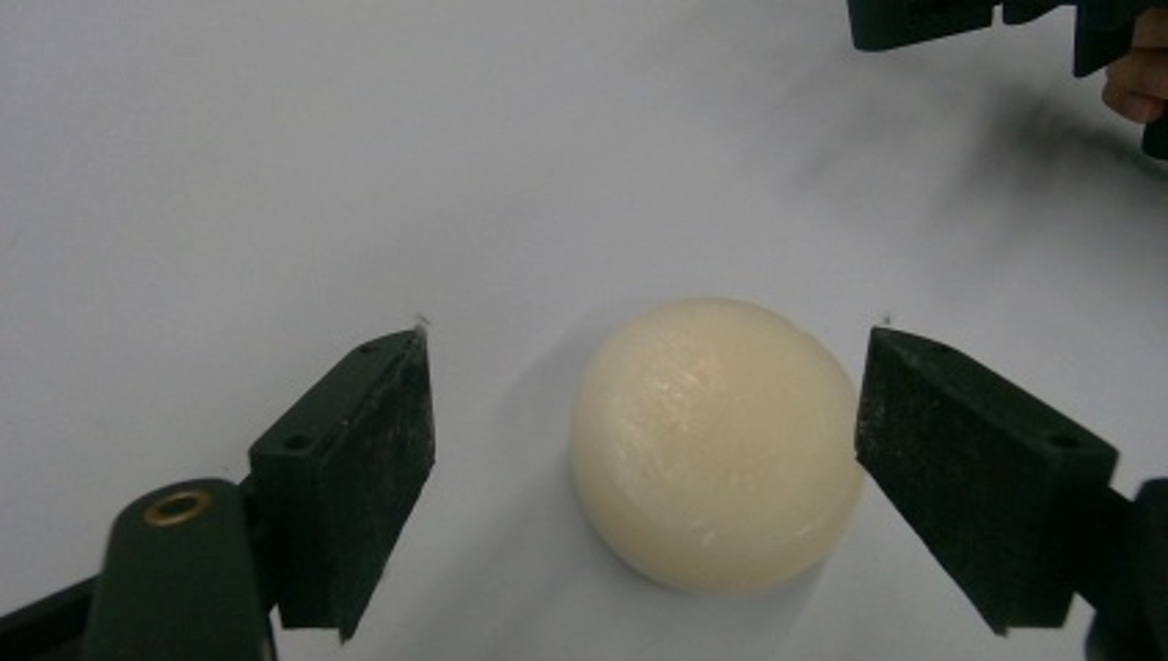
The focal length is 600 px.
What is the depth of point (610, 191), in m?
0.211
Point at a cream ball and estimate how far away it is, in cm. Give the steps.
Position in the image: (714, 444)
Endpoints: (717, 298), (717, 590)
Size in the image = 590 - 298 = 292 px
Real size ≈ 6.5 cm
Depth = focal length * real size / size in the image = 600 * 6.5 / 292 = 13.4 cm
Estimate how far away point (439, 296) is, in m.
0.183
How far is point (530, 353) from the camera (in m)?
0.174
